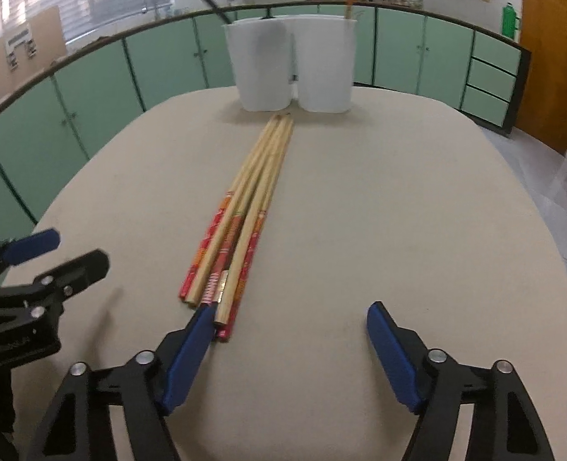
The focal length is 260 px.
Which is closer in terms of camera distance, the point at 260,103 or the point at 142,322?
the point at 142,322

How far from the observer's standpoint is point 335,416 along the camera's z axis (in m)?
0.09

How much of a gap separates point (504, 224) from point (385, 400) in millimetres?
173

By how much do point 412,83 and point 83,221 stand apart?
210.0 centimetres

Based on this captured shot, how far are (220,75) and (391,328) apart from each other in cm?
191.5

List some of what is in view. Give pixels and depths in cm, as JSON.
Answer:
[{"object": "chopsticks", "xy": [245, 213], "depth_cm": 18.0}, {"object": "table", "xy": [414, 213], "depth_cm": 16.8}]

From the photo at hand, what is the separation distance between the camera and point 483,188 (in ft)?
0.60

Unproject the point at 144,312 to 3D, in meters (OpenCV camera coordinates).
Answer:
(-0.086, 0.050, 0.133)

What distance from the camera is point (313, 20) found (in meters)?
0.19

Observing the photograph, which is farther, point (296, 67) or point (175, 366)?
point (296, 67)

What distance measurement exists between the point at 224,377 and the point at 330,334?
5.8cm

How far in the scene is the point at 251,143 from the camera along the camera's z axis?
0.814 feet

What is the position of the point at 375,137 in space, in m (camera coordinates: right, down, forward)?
(0.096, -0.098, 0.242)

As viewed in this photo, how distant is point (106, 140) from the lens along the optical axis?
106.8 cm

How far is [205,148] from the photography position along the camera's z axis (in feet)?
0.82

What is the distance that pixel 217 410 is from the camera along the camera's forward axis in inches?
3.76

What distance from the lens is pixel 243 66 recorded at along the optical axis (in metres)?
0.25

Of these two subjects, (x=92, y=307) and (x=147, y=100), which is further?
(x=147, y=100)
